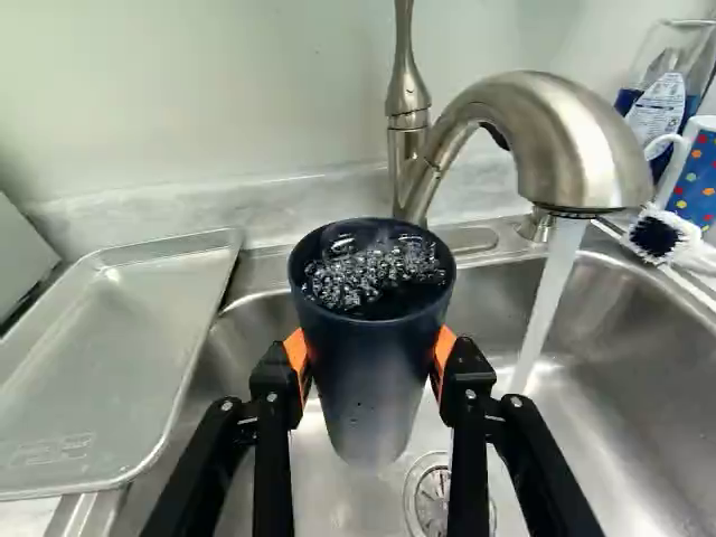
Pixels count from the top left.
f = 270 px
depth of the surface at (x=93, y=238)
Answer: 38.2 cm
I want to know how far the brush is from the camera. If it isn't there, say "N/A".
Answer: 30.3 cm
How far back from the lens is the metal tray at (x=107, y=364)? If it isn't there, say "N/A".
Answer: 26.9 cm
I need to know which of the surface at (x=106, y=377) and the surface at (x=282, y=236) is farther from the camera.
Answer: the surface at (x=282, y=236)
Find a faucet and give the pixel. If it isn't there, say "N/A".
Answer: (x=549, y=134)
